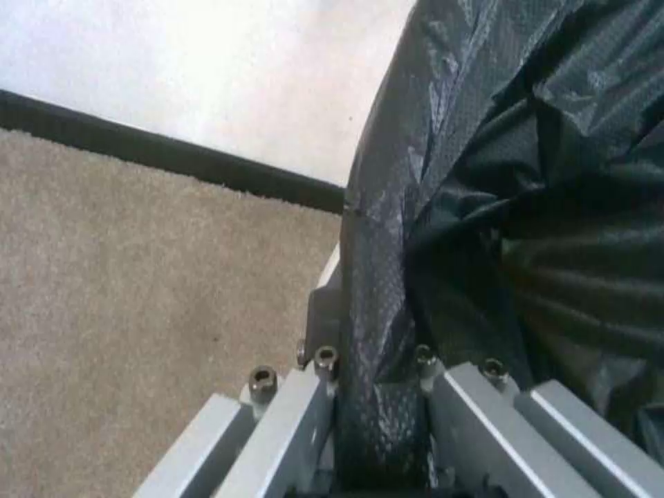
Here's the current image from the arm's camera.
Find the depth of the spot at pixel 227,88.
44.1 centimetres
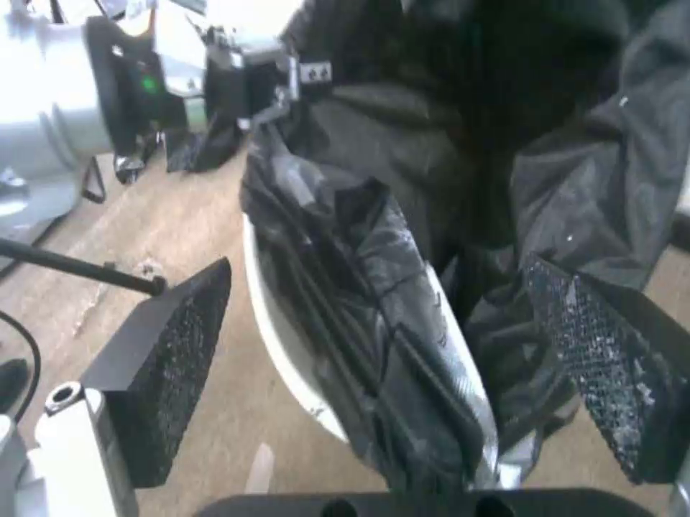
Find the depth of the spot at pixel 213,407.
65.0 centimetres
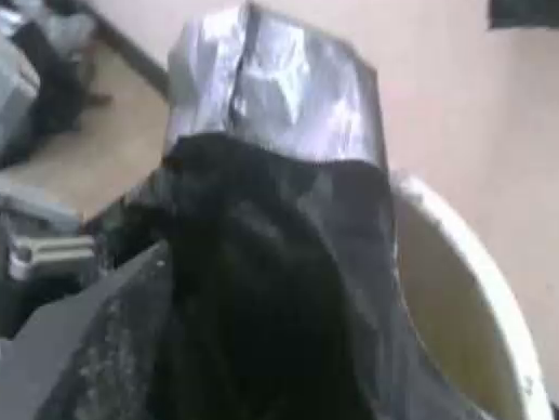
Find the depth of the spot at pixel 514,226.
53.7 centimetres
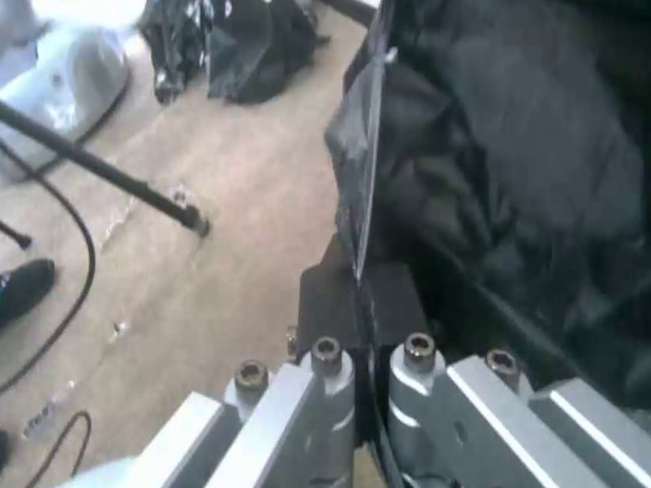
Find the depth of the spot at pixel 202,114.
107.4 centimetres
